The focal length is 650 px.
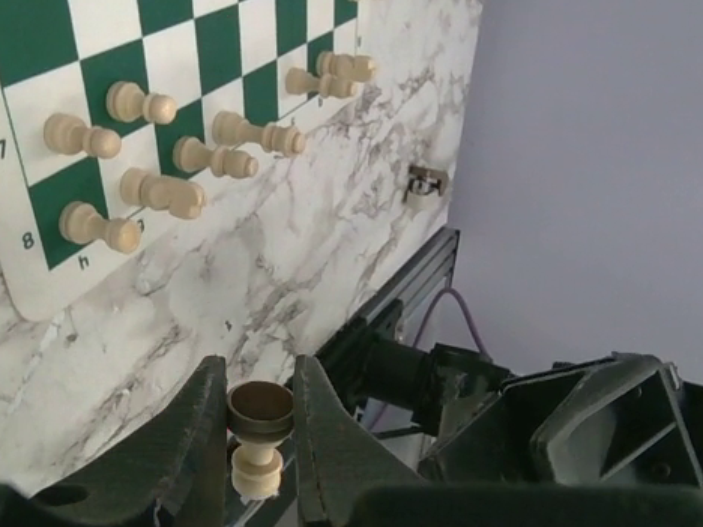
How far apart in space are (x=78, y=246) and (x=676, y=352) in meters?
0.805

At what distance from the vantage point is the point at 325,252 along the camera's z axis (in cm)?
52.0

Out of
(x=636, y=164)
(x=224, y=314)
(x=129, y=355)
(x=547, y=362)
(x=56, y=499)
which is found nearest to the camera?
(x=56, y=499)

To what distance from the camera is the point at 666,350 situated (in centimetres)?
86.6

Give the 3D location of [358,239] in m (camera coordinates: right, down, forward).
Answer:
(0.004, -0.021, 0.587)

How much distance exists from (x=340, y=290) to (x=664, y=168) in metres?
0.448

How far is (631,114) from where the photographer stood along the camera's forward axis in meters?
0.783

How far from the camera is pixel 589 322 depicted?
35.13 inches

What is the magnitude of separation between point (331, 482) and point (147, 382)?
0.937ft

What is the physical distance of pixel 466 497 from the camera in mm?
35

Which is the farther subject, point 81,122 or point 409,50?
point 409,50

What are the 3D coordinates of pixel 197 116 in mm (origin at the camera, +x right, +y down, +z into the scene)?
(-77, -73, 318)

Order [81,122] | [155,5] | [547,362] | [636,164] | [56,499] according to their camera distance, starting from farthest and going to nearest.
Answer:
[547,362] → [636,164] → [155,5] → [81,122] → [56,499]

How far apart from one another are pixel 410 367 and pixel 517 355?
0.358 meters

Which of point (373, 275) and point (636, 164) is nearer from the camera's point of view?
point (373, 275)

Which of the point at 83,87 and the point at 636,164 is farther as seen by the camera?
the point at 636,164

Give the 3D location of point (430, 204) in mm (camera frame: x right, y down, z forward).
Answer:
(91, -69, 784)

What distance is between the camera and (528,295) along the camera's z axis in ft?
2.995

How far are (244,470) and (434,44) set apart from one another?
0.573m

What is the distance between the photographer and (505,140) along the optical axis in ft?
2.784

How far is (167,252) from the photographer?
32.7 cm

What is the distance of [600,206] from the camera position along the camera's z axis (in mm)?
834

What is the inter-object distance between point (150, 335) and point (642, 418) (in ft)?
0.746
